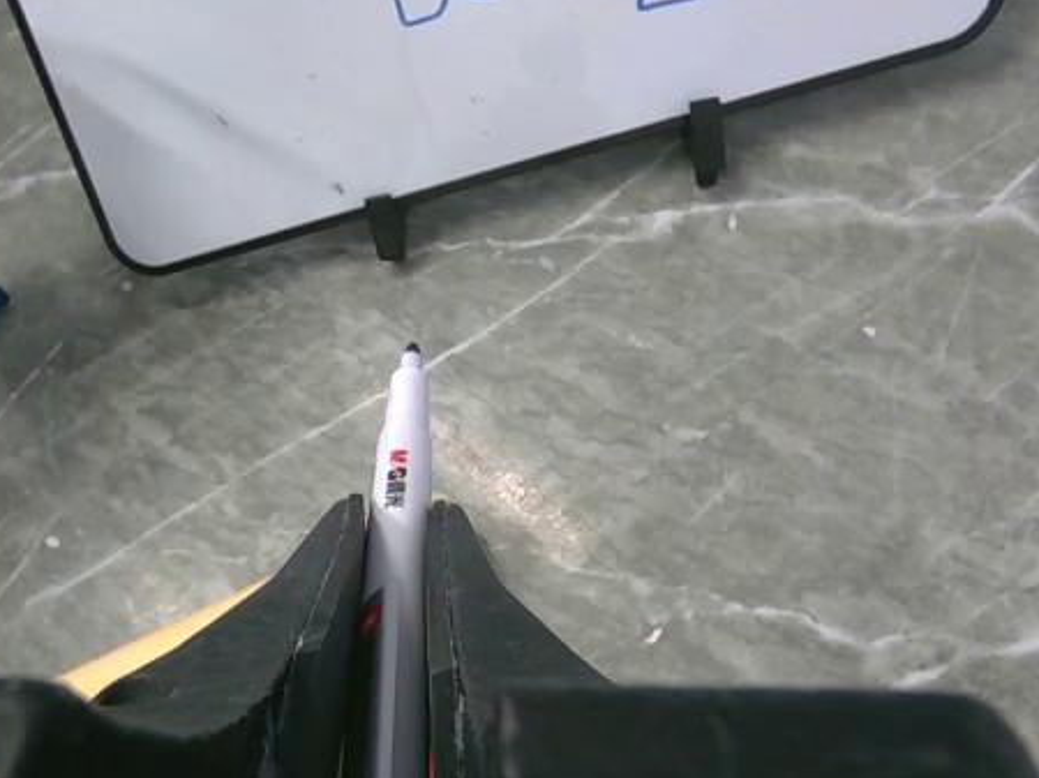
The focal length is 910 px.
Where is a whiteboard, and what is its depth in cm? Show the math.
Position in the image: (271, 49)
Edge pixels: (40, 68), (876, 68)
Apparent size = 876 - 40 = 836 px
Physical size: about 37.8 cm
Distance from the camera = focal length * physical size / apparent size = 910 * 37.8 / 836 = 41.1 cm
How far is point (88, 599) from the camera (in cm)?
43.1
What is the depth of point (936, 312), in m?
0.364
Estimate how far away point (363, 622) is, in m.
0.123
